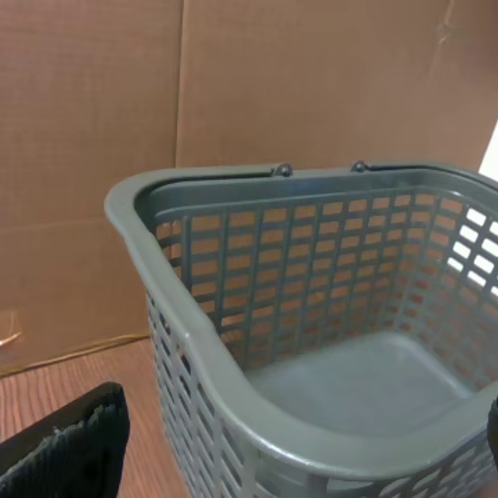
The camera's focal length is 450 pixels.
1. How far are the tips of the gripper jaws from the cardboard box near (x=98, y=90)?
Around 41 centimeters to the cardboard box near (x=98, y=90).
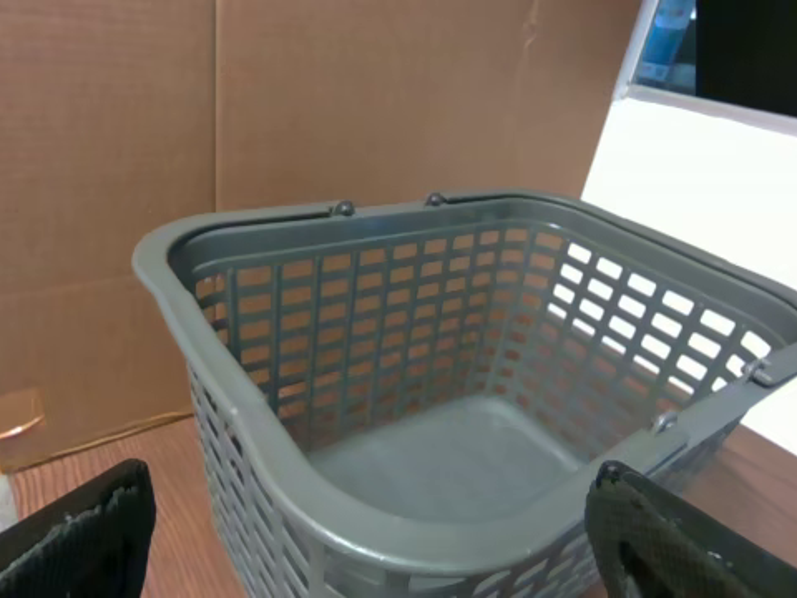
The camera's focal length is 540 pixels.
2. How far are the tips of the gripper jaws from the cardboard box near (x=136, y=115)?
Around 41 centimeters to the cardboard box near (x=136, y=115).
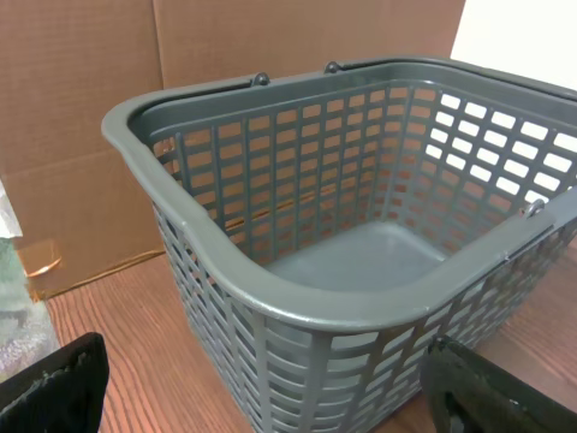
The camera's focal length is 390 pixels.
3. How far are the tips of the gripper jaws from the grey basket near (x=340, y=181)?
Around 45 centimeters to the grey basket near (x=340, y=181).
